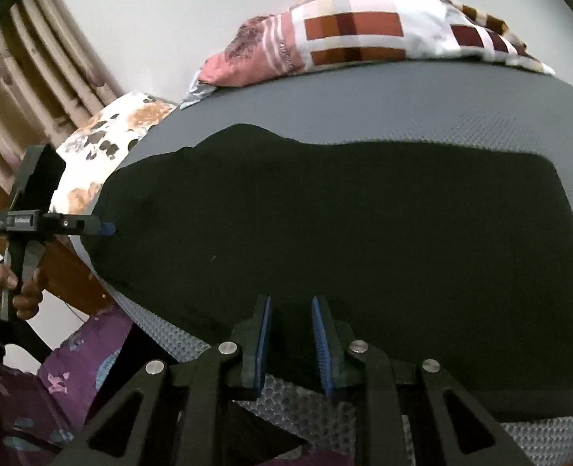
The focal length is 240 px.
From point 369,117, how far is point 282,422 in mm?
283

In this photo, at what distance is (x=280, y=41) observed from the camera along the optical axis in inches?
14.32

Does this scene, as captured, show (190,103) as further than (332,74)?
Yes

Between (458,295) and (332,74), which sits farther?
(332,74)

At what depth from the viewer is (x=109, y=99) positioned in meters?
0.793

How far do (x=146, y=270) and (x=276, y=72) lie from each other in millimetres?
446

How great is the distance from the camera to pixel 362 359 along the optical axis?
0.223 feet

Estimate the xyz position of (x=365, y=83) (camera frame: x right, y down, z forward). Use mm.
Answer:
(115, -222, 295)

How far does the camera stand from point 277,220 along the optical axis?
16.6cm

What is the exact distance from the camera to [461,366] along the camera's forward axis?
0.259 feet

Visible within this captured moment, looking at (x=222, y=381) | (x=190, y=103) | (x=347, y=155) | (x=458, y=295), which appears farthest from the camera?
(x=190, y=103)

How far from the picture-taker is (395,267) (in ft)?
0.387

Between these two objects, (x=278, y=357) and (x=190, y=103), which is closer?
(x=278, y=357)

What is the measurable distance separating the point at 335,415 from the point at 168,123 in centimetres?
77.0

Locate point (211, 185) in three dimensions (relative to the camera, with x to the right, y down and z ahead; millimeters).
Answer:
(-71, -45, 221)

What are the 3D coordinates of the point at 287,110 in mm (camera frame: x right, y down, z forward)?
(1, -175, 316)

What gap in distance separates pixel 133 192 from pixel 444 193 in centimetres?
35.2

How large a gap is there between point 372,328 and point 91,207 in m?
0.678

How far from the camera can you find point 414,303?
4.12 inches

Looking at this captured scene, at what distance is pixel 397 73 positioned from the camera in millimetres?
289

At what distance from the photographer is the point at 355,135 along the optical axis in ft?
0.729

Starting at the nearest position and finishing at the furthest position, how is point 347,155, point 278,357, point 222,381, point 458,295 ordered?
point 222,381 → point 458,295 → point 278,357 → point 347,155

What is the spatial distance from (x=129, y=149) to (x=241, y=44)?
47.8 centimetres
